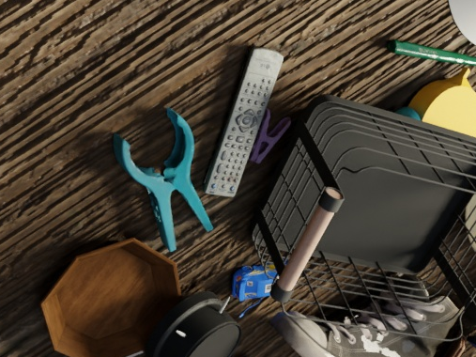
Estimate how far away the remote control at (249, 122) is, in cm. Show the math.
Edges: (268, 49), (217, 196)
Real size across the view ≈ 13.5 cm
Apparent size = √((268 - 217)² + (196 - 49)²) = 156 px
Focal length ≈ 860 px
Distance from the camera = focal length × real size / apparent size = 860 × 13.5 / 156 = 74.4 cm
